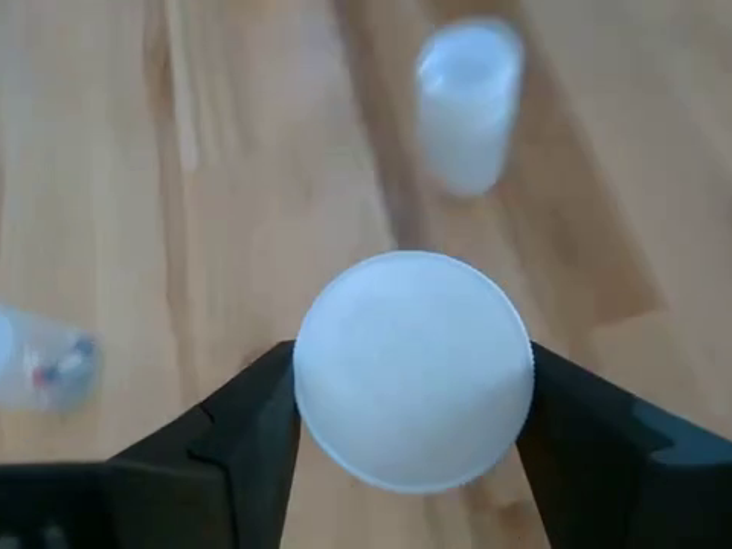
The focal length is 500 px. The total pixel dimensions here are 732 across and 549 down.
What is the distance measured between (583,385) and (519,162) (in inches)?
5.59

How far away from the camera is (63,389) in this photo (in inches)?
7.32

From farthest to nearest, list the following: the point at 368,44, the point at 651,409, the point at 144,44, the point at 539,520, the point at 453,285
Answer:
the point at 144,44 > the point at 368,44 > the point at 539,520 > the point at 453,285 > the point at 651,409

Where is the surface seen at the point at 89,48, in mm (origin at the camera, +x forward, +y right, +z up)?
(268, -152, 125)

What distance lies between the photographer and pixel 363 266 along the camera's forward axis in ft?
0.317

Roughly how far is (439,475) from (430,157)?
13.1 cm

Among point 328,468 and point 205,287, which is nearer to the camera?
point 328,468

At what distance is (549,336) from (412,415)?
0.110 metres

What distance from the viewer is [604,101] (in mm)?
209

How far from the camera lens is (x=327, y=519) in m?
0.170

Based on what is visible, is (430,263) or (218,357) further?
(218,357)

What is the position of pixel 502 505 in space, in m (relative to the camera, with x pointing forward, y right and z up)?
(0.163, 0.045, -0.076)

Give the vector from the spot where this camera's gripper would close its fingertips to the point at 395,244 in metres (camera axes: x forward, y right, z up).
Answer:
(0.091, 0.003, 0.030)

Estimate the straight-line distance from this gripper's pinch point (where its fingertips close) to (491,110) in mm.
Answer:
88

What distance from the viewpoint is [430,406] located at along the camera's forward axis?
0.285 ft

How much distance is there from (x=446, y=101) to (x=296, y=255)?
0.287ft

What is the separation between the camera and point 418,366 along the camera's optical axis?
89 millimetres

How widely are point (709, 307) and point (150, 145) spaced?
0.246 m

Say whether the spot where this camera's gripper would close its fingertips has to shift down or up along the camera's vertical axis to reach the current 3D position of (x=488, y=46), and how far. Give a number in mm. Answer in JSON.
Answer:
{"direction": "up", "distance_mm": 88}

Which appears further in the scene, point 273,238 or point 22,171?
point 22,171

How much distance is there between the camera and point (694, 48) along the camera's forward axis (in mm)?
212

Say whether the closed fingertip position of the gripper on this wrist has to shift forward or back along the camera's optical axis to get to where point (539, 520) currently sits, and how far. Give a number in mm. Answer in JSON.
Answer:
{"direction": "forward", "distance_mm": 51}

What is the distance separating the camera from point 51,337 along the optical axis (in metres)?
0.181

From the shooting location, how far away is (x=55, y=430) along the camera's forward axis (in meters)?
0.193

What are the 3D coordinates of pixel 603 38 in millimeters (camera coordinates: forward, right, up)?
(220, 105, 105)

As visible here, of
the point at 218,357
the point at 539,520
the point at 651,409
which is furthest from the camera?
the point at 218,357

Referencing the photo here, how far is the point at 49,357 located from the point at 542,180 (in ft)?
0.655
